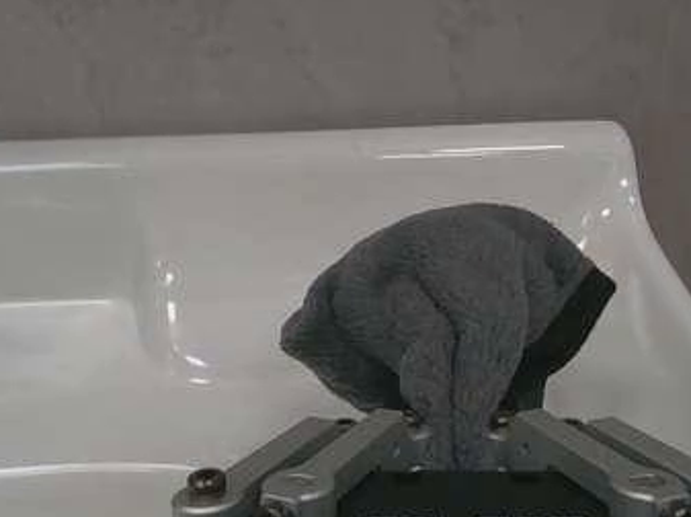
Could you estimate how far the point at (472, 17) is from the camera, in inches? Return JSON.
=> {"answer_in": 13.3}
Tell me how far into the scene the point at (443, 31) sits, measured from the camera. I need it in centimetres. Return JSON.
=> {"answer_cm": 34.0}
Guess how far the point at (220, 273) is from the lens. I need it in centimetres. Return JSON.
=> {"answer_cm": 34.8}
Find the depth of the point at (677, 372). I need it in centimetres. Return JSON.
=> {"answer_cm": 28.6}
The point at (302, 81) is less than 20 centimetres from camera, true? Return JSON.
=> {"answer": false}
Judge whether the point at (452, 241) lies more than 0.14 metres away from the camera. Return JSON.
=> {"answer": true}
